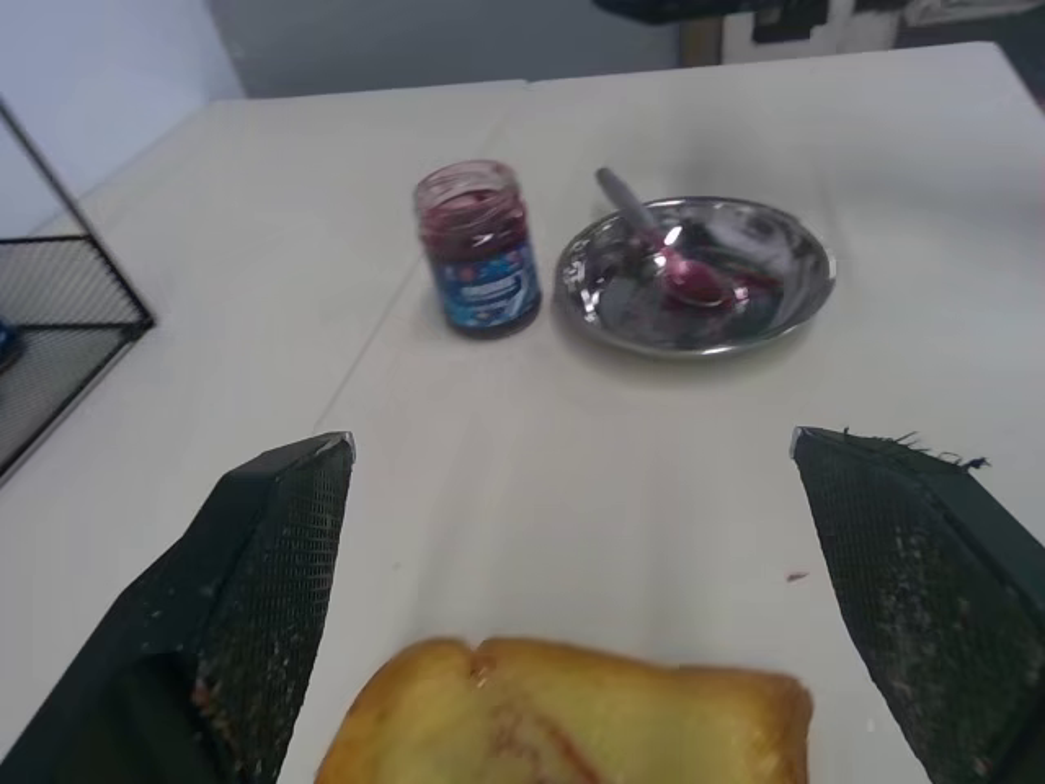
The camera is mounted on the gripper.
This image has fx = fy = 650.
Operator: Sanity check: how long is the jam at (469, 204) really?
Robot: close to 9.2 cm
